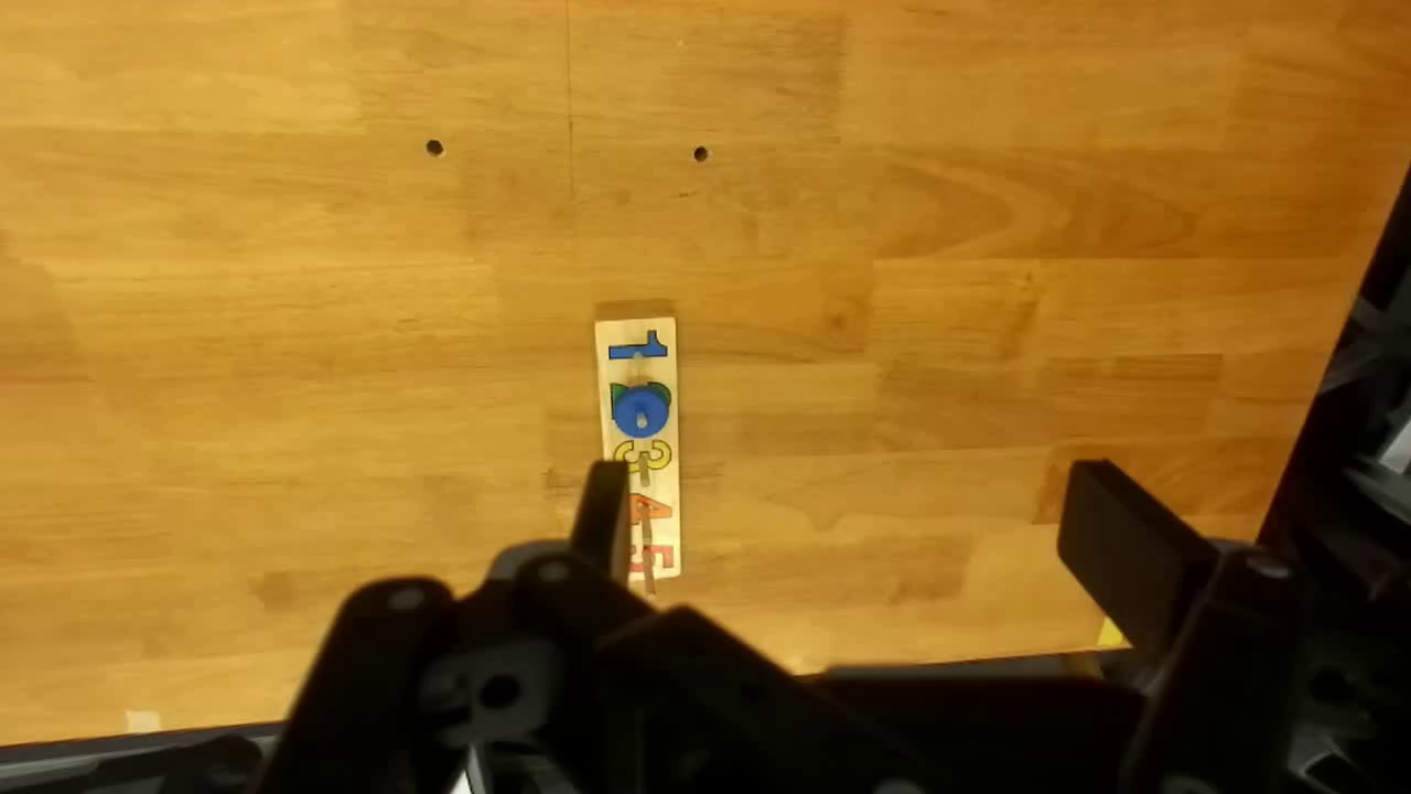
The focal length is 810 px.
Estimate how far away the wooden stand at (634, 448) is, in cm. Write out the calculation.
Actual size ≈ 5.5 cm
Edges: (602, 449), (678, 447)
Size in the image = √((678 − 602)² + (449 − 447)²) = 76 px
Distance = focal length × actual size / size in the image = 810 × 5.5 / 76 = 58.6 cm
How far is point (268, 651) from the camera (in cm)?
62.5
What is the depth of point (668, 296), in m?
0.542
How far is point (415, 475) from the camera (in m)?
0.575
